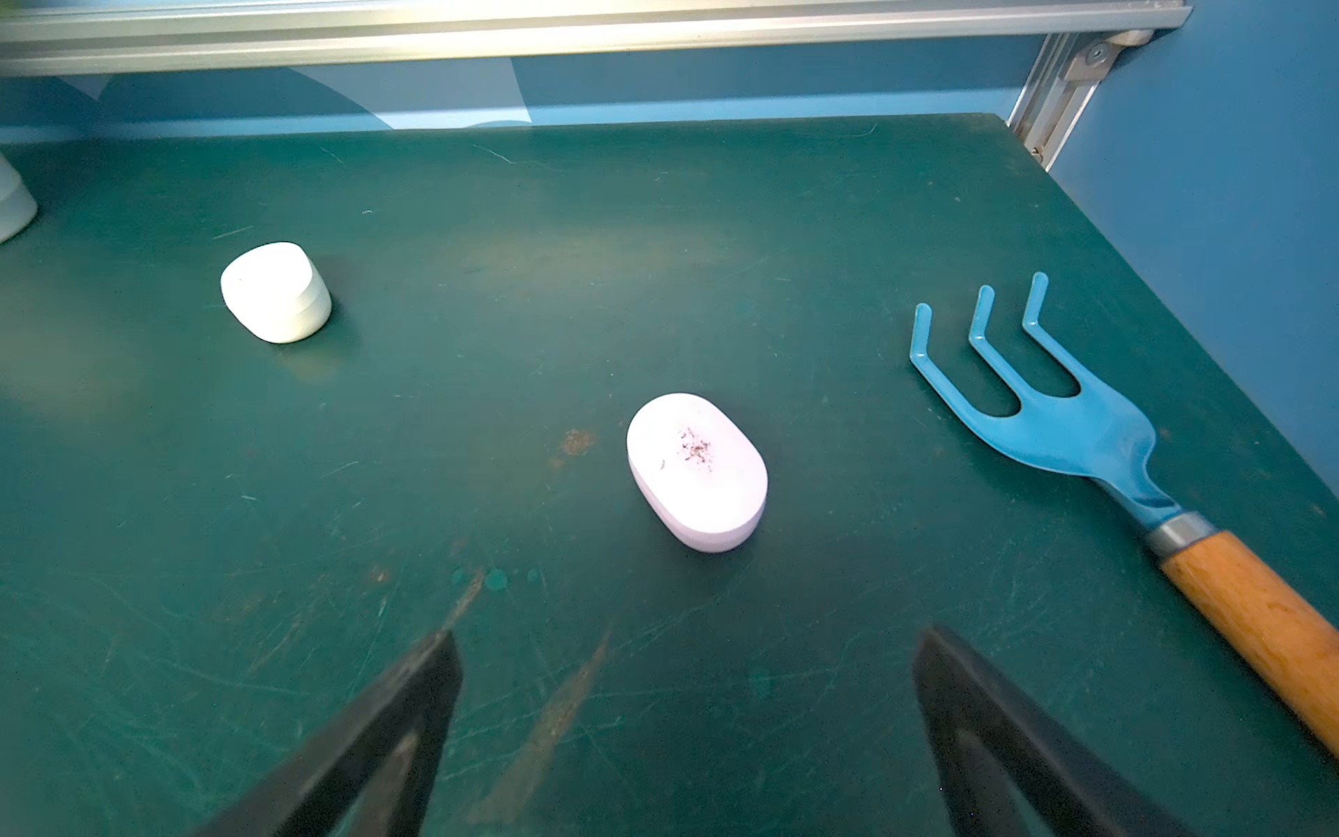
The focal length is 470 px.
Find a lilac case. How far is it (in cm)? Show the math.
Position in the image: (698, 471)
Endpoints: (651, 508), (743, 433)
Size in the image = √((743 − 651)² + (508 − 433)²) = 119 px
Actual size ≈ 4.3 cm
Distance from the camera = focal length × actual size ÷ size in the image = 470 × 4.3 ÷ 119 = 17.0 cm
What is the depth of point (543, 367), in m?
0.232
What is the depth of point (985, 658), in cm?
15.1
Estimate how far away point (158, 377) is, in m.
0.237
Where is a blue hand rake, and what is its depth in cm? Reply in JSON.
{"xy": [1050, 420], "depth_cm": 19.4}
